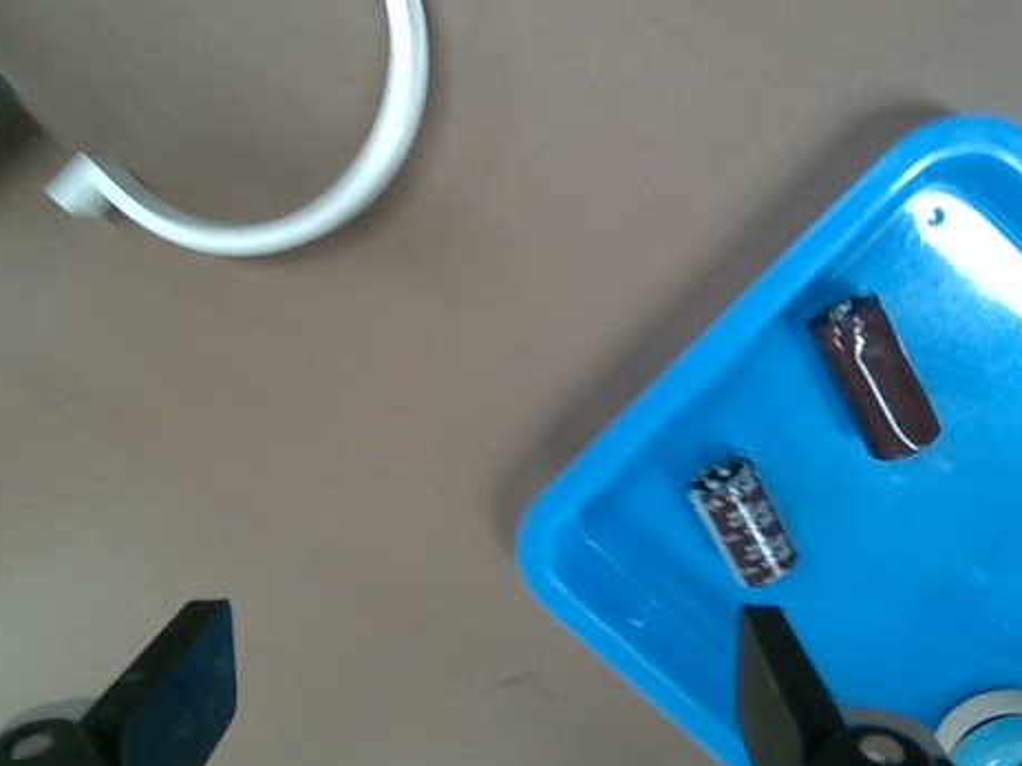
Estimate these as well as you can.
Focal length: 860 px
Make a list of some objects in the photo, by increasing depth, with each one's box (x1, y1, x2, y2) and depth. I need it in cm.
1. brown cylindrical capacitor: [810, 296, 940, 461]; 32.3 cm
2. brown cylindrical capacitor: [691, 457, 797, 587]; 34.0 cm

